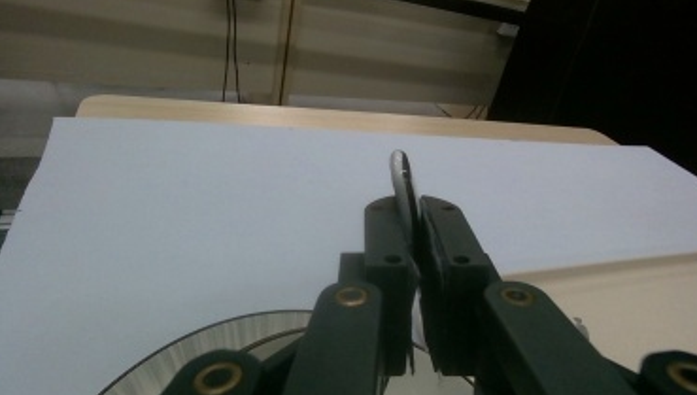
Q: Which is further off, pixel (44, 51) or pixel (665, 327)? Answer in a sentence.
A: The farther one is pixel (44, 51).
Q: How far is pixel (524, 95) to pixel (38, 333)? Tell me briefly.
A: Just about 1506 millimeters.
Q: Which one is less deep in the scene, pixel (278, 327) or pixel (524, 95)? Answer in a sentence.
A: That's pixel (278, 327).
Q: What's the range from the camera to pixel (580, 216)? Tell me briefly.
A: Looks like 405 millimeters.
